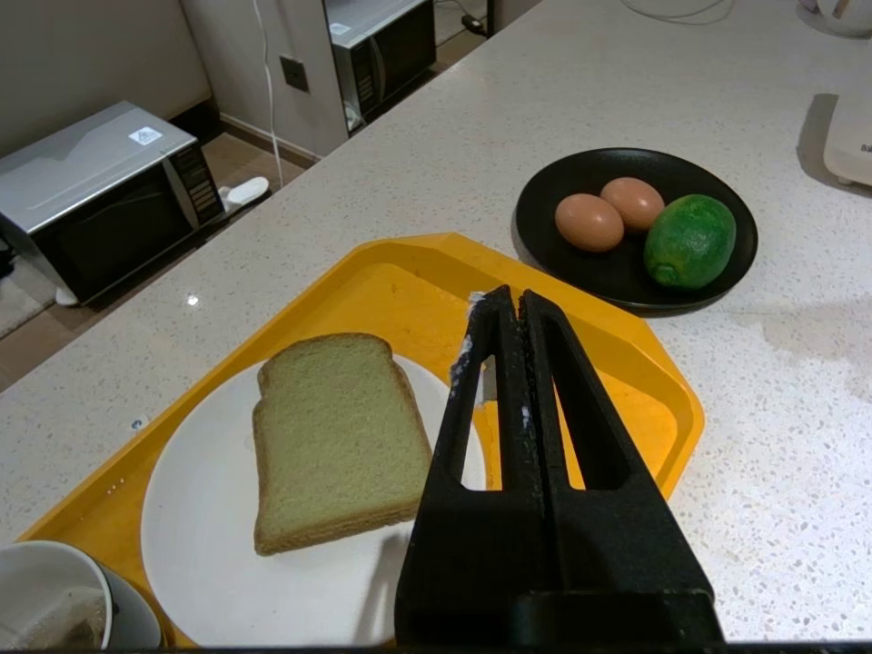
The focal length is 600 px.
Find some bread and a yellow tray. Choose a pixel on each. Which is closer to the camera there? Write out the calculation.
Bread: pixel (341, 443), depth ≈ 37.1 cm
Yellow tray: pixel (390, 293), depth ≈ 48.5 cm
Depths: 37.1 < 48.5
Closer to the camera: bread
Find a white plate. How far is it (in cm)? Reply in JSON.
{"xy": [309, 596], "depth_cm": 33.1}
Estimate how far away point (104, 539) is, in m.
0.36
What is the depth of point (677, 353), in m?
0.45
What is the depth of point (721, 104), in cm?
66.5
